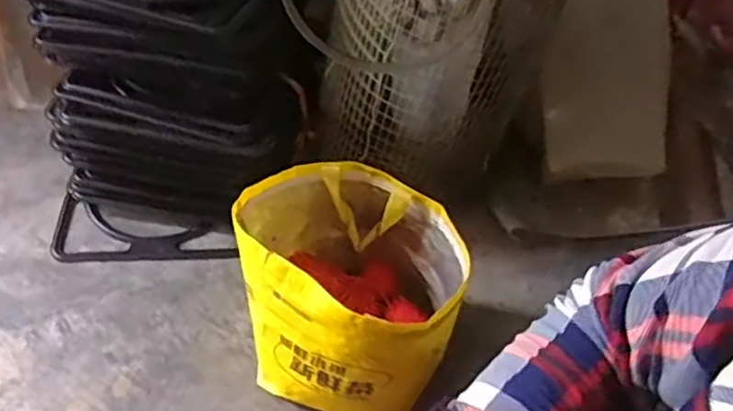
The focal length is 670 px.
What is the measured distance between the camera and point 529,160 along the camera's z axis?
3.375ft

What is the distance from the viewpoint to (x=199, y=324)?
0.944 metres

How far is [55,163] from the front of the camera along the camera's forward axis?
3.623ft

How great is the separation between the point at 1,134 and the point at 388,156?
0.718 meters

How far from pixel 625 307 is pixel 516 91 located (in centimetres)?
58.7

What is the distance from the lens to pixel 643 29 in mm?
1178

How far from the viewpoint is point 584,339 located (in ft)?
1.358

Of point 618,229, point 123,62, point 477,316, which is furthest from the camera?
point 618,229

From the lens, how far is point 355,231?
879 mm

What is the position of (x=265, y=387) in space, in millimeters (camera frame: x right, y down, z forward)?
(-134, 238, 878)

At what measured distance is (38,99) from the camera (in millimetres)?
1176

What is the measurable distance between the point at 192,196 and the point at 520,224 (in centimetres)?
49.8

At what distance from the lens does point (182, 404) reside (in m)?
0.875

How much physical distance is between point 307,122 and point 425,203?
12.01 inches

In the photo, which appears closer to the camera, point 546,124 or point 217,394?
point 217,394

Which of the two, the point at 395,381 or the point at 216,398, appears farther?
the point at 216,398

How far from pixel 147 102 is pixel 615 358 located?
2.395 feet

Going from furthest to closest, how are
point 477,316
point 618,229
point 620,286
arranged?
point 618,229, point 477,316, point 620,286

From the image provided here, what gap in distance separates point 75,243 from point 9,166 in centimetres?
23.5

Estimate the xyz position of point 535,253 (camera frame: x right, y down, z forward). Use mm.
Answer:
(246, 70, 1022)

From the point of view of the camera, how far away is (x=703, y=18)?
1.273 metres

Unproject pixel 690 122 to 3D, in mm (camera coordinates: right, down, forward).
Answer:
(598, -157, 1306)

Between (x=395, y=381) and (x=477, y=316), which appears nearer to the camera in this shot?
(x=395, y=381)
